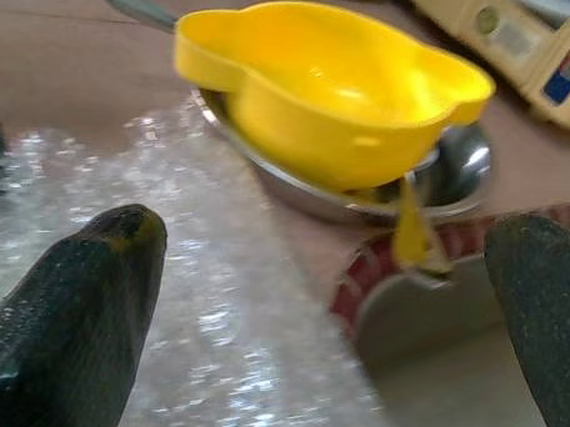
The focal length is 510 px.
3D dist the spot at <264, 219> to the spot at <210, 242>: 0.022 m.
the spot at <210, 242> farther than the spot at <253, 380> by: 0.026 m.
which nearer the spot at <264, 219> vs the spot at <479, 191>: The spot at <264, 219>.
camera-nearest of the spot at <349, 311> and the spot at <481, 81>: The spot at <349, 311>.
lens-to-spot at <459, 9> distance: 0.392 m.
